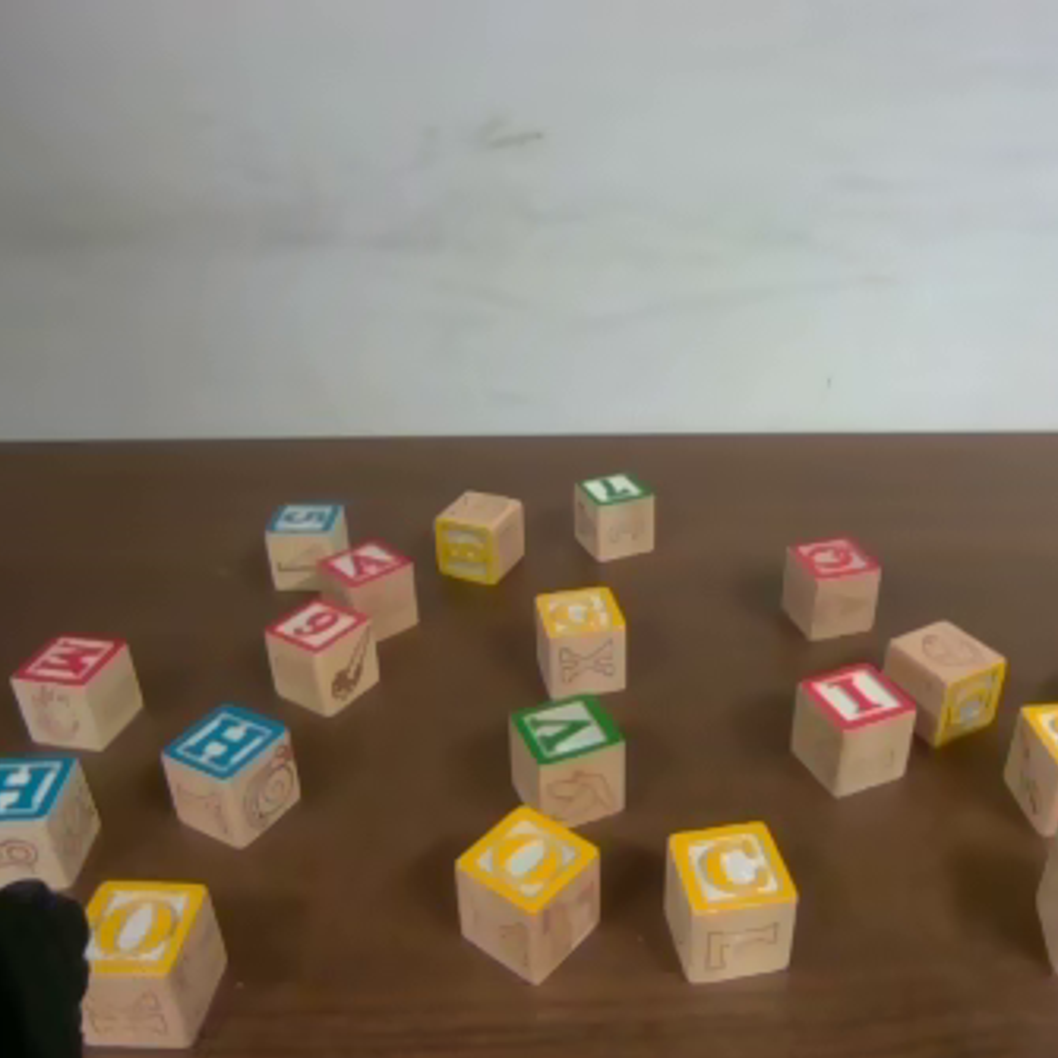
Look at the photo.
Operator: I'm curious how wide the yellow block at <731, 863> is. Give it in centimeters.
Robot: about 2.9 cm
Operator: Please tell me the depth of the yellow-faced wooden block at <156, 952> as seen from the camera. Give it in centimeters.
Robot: about 26.4 cm
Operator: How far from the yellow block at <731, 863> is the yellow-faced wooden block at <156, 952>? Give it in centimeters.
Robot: about 15.5 cm
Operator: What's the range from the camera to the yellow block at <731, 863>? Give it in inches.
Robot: about 11.5 in
